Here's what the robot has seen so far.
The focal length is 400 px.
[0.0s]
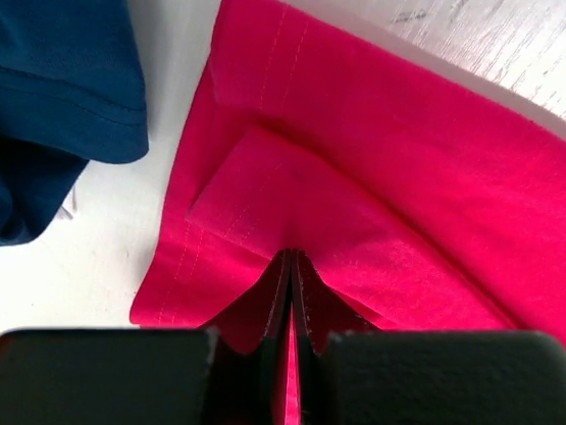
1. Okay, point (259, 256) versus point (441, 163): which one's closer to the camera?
point (441, 163)
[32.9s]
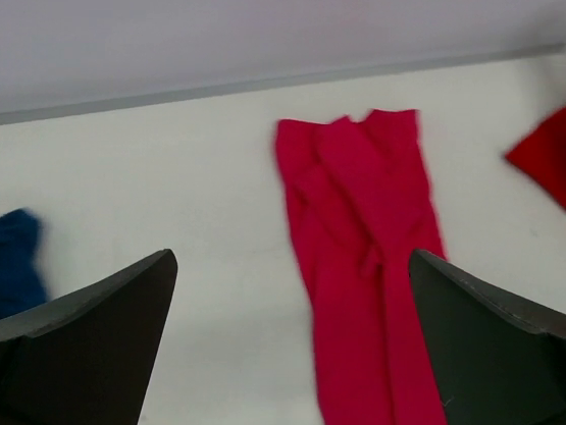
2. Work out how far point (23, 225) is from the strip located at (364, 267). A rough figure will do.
0.42 m
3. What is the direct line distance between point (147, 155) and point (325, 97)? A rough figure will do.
0.27 m
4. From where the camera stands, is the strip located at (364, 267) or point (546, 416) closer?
point (546, 416)
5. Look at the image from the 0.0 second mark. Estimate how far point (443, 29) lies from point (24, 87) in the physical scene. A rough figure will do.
0.12 m
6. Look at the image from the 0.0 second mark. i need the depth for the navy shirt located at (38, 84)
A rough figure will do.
0.12 m
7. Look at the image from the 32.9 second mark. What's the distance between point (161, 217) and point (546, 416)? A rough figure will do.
0.50 m
